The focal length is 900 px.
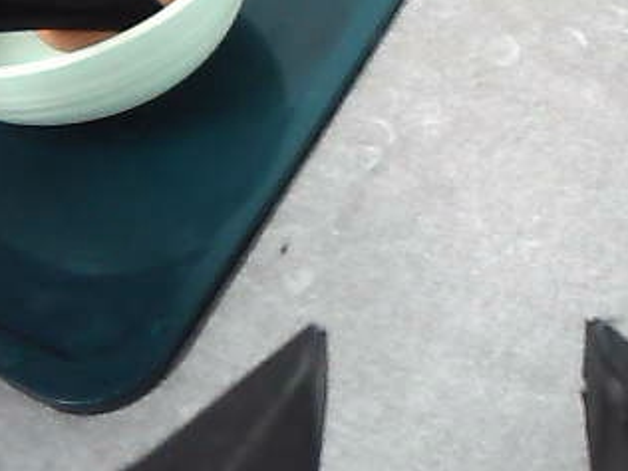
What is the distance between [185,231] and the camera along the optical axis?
313 mm

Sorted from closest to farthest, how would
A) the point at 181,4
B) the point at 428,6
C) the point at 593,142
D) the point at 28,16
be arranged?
the point at 181,4, the point at 28,16, the point at 593,142, the point at 428,6

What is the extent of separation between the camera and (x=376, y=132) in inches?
12.98

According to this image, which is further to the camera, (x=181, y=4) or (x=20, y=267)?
(x=20, y=267)

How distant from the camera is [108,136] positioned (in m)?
0.336

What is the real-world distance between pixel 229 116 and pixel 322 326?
0.292ft

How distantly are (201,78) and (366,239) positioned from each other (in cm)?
9.3

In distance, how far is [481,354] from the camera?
0.286 meters

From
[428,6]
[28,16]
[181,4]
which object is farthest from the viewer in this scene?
[428,6]

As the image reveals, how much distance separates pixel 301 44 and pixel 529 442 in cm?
17.1

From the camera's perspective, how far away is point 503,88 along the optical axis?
0.334m

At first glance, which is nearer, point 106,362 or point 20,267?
point 106,362

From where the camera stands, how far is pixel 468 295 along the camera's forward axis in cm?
29.6

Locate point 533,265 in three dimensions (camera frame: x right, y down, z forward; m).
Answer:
(0.073, 0.011, 0.298)

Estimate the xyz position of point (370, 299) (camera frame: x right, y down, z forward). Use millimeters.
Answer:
(19, 21, 299)

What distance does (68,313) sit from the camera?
0.994 feet

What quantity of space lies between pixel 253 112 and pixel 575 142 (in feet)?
0.391

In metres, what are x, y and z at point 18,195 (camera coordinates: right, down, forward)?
(-0.099, -0.015, 0.327)

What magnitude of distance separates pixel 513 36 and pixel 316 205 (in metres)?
0.107

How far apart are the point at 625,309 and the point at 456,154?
0.081 meters

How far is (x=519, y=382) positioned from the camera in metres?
0.280

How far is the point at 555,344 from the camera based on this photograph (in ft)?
0.934

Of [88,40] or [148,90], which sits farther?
[88,40]
